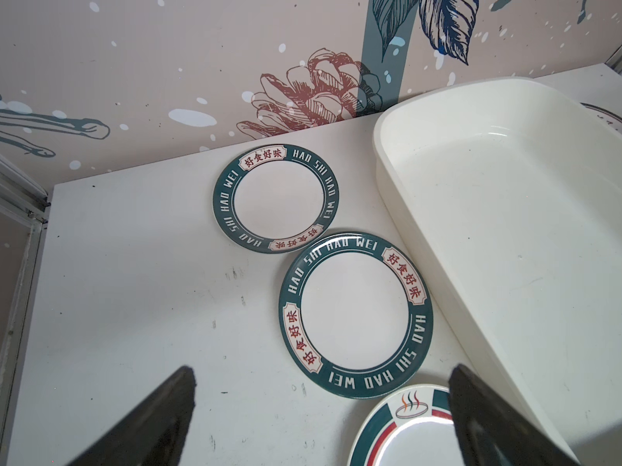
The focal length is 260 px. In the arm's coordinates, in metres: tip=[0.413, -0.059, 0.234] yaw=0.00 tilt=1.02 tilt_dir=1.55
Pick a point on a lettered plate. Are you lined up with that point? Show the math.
Lettered plate: pixel (355, 299)
Spot straight below the gripper: (314, 392)
Gap right in the picture ≈ 0.048 m
Gap up in the picture ≈ 0.092 m
Picture right, in the arm's axes = (cos(yaw), sin(yaw)) = (cos(0.00), sin(0.00)) = (1.000, 0.000)
Picture up, in the arm's axes = (-sin(yaw), cos(yaw)) = (0.000, 1.000)
Move = gap right · picture right + gap up · picture up = 0.048 · (1.000, 0.000) + 0.092 · (0.000, 1.000) = (0.048, 0.092) m
Goal = tip + move = (0.413, -0.059) + (0.048, 0.092) = (0.461, 0.033) m
Length of the move = √(0.048² + 0.092²) = 0.104 m
Lined up (within 0.02 m)? 0.104 ≥ 0.02, so no
